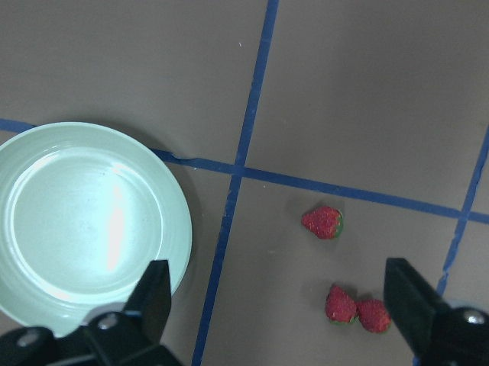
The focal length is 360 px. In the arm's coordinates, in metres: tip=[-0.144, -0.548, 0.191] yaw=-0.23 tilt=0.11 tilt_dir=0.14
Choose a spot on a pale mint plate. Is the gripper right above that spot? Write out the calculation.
Pale mint plate: pixel (94, 207)
Where the gripper would land: (247, 189)
Gap right in the picture: about -0.143 m
Gap up in the picture: about -0.011 m
Picture right, in the arm's axes = (cos(yaw), sin(yaw)) = (cos(-0.23), sin(-0.23)) = (0.974, -0.228)
Picture up, in the arm's axes = (-sin(yaw), cos(yaw)) = (0.228, 0.974)
Move = gap right * picture right + gap up * picture up = -0.143 * (0.974, -0.228) + (-0.011) * (0.228, 0.974) = (-0.142, 0.022) m
Goal = tip + move = (-0.144, -0.548) + (-0.142, 0.022) = (-0.286, -0.526) m
Distance to move = sqrt((-0.142)^2 + 0.022^2) = 0.144 m
Lined up (within 0.02 m)? 0.144 >= 0.02, so no
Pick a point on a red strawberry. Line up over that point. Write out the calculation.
Red strawberry: pixel (374, 316)
Where the gripper would land: (247, 189)
Gap right in the picture: about 0.121 m
Gap up in the picture: about -0.128 m
Picture right, in the arm's axes = (cos(yaw), sin(yaw)) = (cos(-0.23), sin(-0.23)) = (0.974, -0.228)
Picture up, in the arm's axes = (-sin(yaw), cos(yaw)) = (0.228, 0.974)
Move = gap right * picture right + gap up * picture up = 0.121 * (0.974, -0.228) + (-0.128) * (0.228, 0.974) = (0.089, -0.152) m
Goal = tip + move = (-0.144, -0.548) + (0.089, -0.152) = (-0.055, -0.700) m
Distance to move = sqrt(0.089^2 + (-0.152)^2) = 0.176 m
Already lined up (within 0.02 m)? 0.176 >= 0.02, so no
